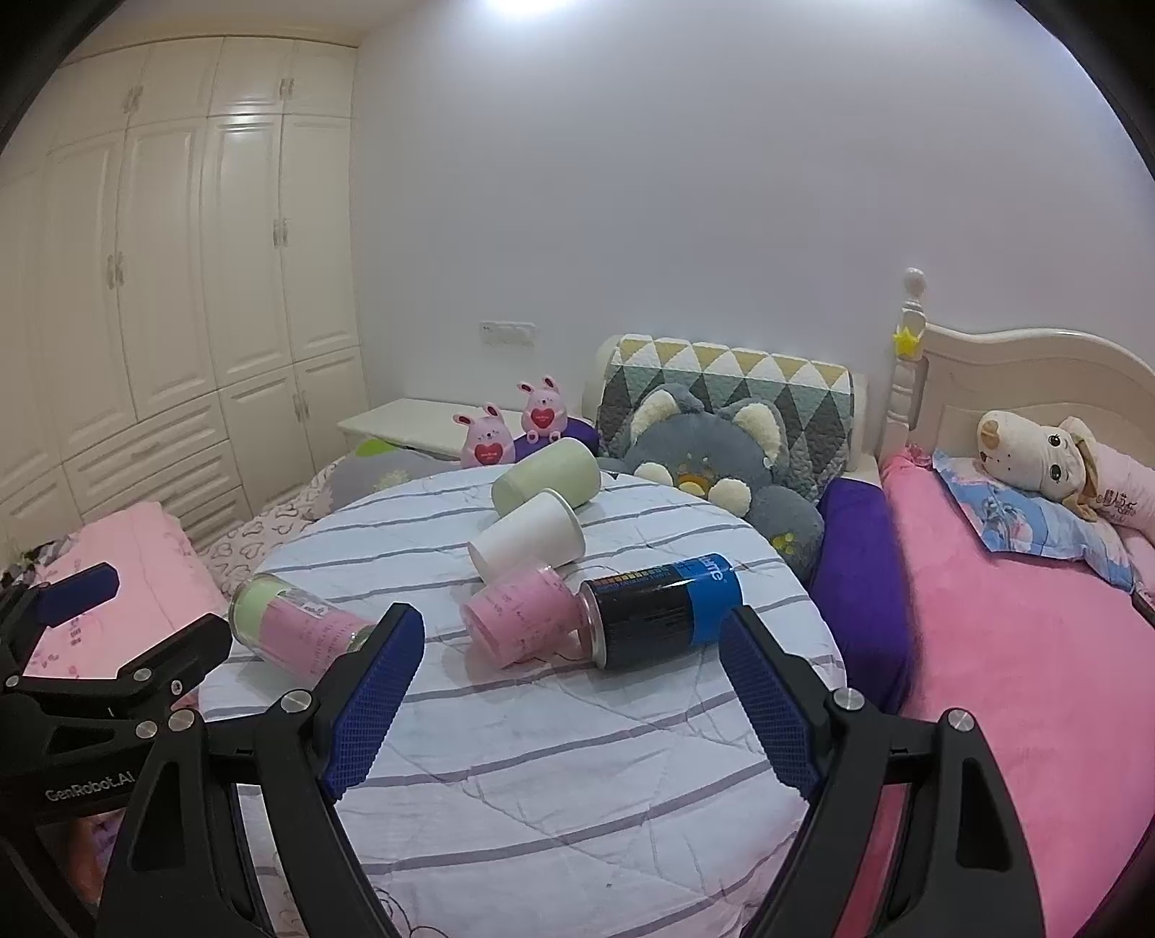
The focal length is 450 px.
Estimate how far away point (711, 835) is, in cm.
18.5
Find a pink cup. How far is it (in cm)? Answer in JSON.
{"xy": [520, 625], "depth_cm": 29.6}
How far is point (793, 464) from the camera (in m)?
0.959
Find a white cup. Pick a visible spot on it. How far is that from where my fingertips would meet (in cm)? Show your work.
Where the fingertips would meet: pixel (573, 617), depth ≈ 12.9 cm
White cup: pixel (528, 545), depth ≈ 37.9 cm
Forward = object depth − fingertip depth = 37.9 − 12.9 = 25.0 cm
Right of the fingertips ≈ -3.7 cm
Down from the fingertips ≈ 0.8 cm
Total distance = √(forward² + right² + down²) = √(25.0² + (-3.7)² + 0.8²) = 25.3 cm
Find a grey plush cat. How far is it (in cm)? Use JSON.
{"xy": [715, 470], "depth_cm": 94.7}
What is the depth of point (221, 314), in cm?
131.8
